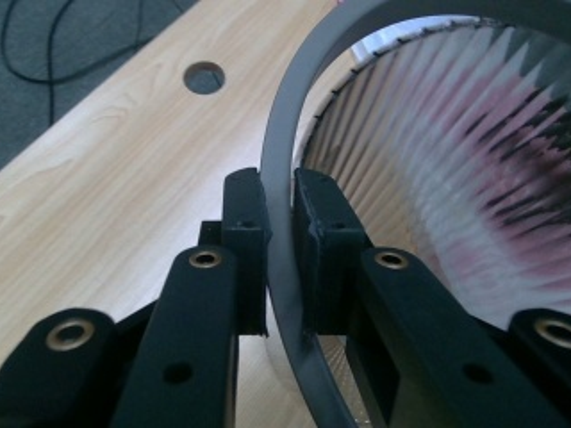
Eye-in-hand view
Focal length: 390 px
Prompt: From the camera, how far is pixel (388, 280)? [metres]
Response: I'd say 0.073 m.

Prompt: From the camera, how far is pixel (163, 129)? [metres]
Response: I'd say 0.417 m.

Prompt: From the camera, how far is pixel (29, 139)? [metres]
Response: I'd say 1.066 m.

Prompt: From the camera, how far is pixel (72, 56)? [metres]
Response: I'd say 1.197 m.

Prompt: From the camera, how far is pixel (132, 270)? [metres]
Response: I'd say 0.356 m.

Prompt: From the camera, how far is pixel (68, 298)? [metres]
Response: I'd say 0.338 m.

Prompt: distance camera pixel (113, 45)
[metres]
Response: Roughly 1.237 m.

